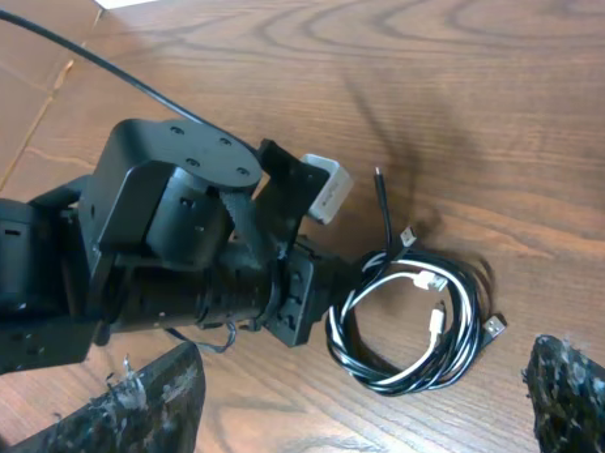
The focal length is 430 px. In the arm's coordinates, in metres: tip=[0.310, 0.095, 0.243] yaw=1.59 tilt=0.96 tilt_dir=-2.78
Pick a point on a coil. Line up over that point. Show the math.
Coil: at (387, 379)
Going straight down, the gripper lands at: (513, 422)
Offset right in the image: about -0.089 m
Offset up in the image: about 0.033 m
Image right, in the arm's axes = (cos(yaw), sin(yaw)) = (cos(1.59), sin(1.59)) = (-0.019, 1.000)
Image up, in the arm's axes = (-sin(yaw), cos(yaw)) = (-1.000, -0.019)
Move = offset right * image right + offset up * image up = -0.089 * (-0.019, 1.000) + 0.033 * (-1.000, -0.019) = (-0.031, -0.090) m
New position = tip + move = (0.310, 0.095) + (-0.031, -0.090) = (0.279, 0.005) m
Distance to move = sqrt((-0.031)^2 + (-0.090)^2) = 0.095 m
Already lined up (within 0.02 m)? 0.095 >= 0.02, so no
